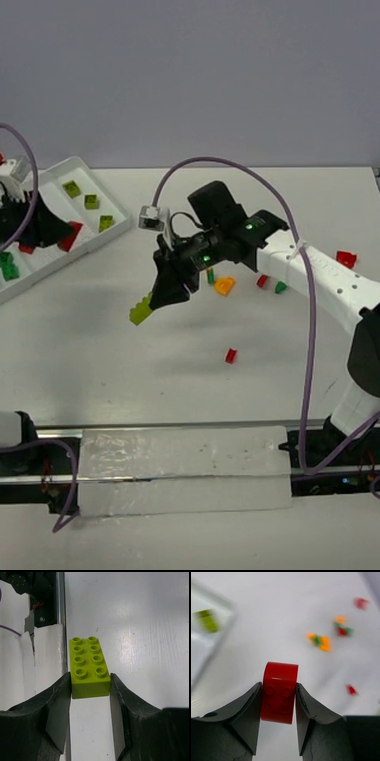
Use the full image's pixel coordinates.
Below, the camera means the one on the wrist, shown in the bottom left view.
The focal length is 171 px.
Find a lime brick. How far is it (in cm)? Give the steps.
Location: (88, 661)
Edges: (70, 668), (106, 665)
Apparent span = sqrt((106 - 70)^2 + (668 - 665)^2) = 36 px
Actual span: about 3.0 cm
Depth = focal length * actual span / apparent span = 171 * 3.0 / 36 = 14.2 cm
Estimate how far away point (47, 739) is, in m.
0.075
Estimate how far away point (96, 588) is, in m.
0.395
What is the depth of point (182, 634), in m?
0.304
